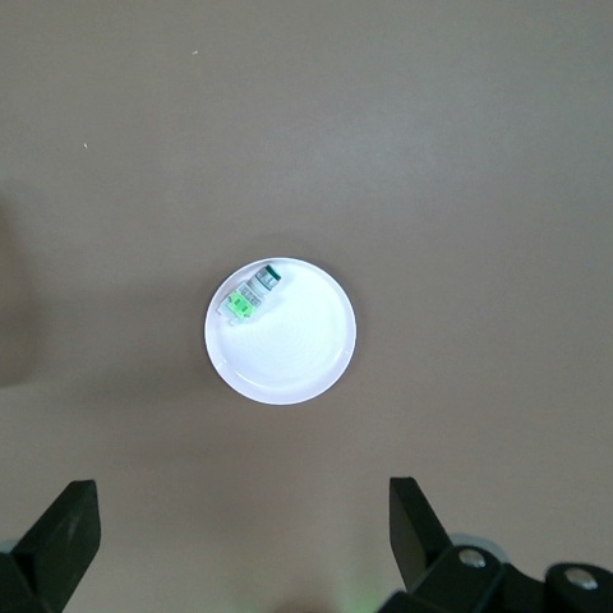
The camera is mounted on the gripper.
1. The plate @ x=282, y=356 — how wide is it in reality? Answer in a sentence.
The span of the plate @ x=282, y=356 from edge to edge is 0.185 m.
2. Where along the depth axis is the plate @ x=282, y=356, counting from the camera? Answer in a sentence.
Looking through the camera, the plate @ x=282, y=356 is about 0.624 m away.
